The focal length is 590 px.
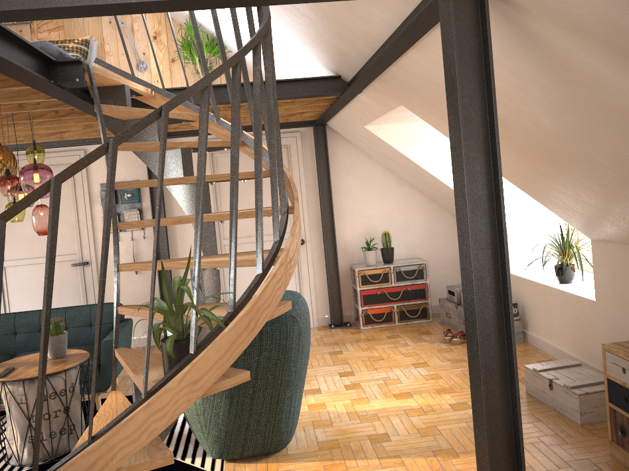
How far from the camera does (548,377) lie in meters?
4.14

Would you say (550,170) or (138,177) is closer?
(550,170)

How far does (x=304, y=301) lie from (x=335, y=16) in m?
1.81

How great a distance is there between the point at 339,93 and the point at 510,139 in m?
1.48

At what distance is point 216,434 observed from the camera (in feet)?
12.0

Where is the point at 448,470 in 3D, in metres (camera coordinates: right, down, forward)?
(0.75, 1.33, 3.41)

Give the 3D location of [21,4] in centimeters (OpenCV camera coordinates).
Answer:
(-100, -79, 195)

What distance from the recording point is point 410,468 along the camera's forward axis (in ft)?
11.4

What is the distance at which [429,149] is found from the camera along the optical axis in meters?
5.72

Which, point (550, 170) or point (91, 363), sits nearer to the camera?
point (550, 170)

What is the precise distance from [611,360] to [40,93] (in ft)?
12.4

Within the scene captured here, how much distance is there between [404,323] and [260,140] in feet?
14.3

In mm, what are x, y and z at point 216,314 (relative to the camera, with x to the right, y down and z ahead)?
(-462, 374, 2799)

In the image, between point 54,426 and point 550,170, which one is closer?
point 550,170

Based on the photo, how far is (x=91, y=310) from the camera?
5.32 meters

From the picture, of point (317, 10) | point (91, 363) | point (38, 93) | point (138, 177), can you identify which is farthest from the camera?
point (138, 177)

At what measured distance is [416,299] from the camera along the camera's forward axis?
6.73 meters

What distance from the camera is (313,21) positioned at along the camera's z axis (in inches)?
145

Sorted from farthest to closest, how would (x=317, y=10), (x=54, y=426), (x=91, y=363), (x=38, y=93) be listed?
(x=91, y=363) → (x=54, y=426) → (x=38, y=93) → (x=317, y=10)

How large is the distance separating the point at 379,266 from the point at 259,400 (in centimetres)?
329

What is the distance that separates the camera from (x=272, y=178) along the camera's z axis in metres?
3.02

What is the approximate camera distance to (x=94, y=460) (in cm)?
227

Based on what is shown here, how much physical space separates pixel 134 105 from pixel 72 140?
98.1 inches
